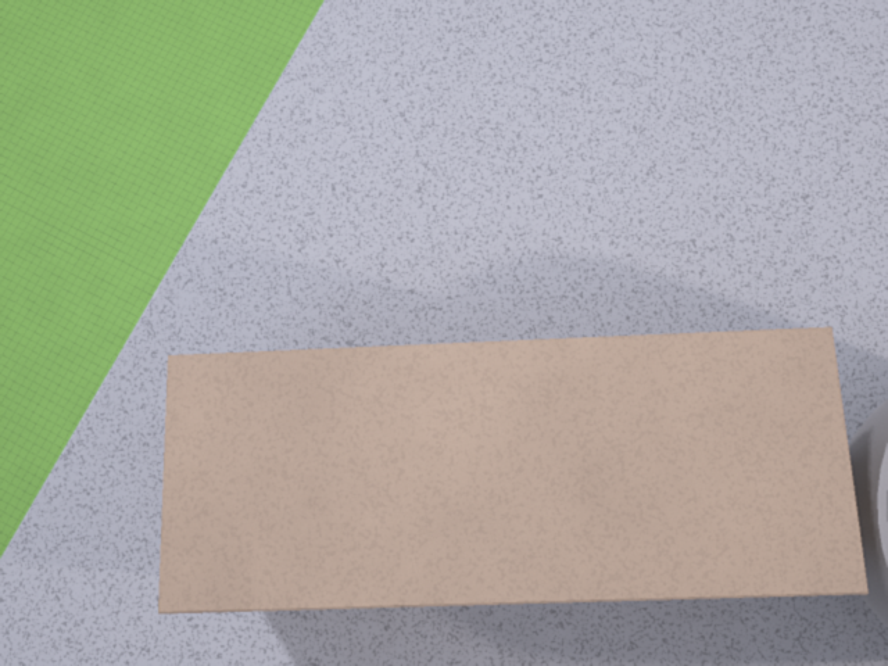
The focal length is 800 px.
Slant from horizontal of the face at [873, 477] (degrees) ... 88
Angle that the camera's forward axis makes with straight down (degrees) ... 12
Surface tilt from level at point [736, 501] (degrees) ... 0
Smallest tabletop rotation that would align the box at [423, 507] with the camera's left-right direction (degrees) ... 2
